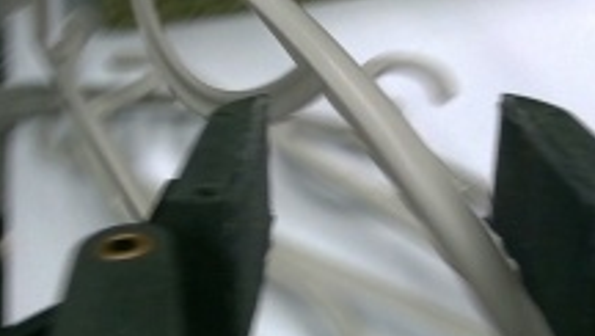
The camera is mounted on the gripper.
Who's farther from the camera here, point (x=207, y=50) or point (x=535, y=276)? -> point (x=207, y=50)
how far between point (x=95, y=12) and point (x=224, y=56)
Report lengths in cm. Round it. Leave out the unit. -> 10
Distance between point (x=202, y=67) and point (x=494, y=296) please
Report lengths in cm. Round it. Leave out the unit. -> 34
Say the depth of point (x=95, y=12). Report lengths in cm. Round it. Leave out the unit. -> 42
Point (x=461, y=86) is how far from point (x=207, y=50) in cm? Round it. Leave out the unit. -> 17
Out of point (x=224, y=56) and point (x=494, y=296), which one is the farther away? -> point (x=224, y=56)
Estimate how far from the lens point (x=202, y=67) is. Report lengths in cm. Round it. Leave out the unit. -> 40
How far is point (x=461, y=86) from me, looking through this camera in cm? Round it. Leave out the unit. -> 39
